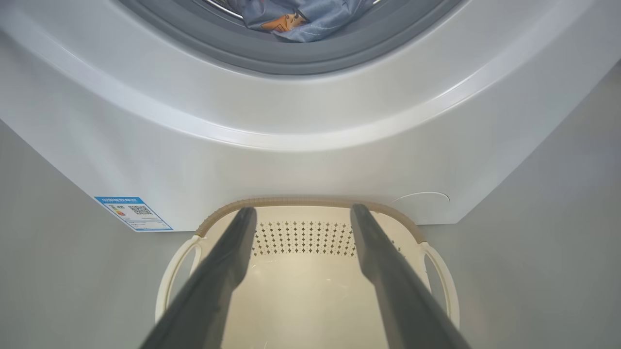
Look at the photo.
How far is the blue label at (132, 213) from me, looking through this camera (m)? About 0.349m
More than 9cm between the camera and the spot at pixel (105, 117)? Yes
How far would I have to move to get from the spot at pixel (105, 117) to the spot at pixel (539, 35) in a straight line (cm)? About 37.8cm
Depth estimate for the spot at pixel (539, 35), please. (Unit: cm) About 17.9cm
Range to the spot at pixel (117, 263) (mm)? About 405mm
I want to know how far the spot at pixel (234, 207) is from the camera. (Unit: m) About 0.315m
